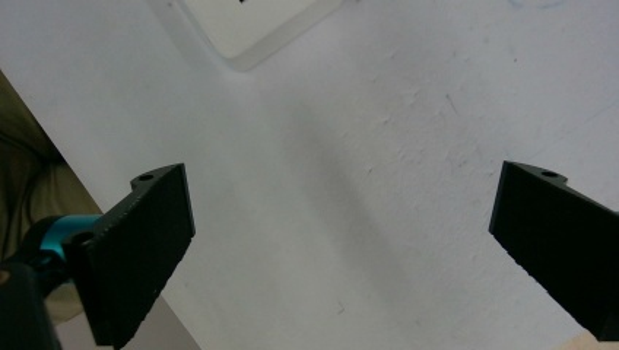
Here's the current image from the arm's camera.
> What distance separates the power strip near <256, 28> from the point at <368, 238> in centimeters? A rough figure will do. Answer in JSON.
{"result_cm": 15}
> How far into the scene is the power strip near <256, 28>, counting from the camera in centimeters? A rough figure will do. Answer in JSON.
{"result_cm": 18}
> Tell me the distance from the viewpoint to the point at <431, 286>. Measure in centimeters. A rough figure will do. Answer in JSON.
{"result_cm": 21}
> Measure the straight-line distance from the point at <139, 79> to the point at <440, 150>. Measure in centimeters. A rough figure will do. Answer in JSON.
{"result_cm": 20}
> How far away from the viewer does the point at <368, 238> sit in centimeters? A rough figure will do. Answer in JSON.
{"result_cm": 21}
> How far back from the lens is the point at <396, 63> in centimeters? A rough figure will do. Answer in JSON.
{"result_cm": 20}
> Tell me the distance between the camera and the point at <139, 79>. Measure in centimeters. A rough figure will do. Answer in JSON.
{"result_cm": 21}
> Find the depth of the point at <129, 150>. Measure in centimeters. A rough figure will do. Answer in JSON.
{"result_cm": 21}
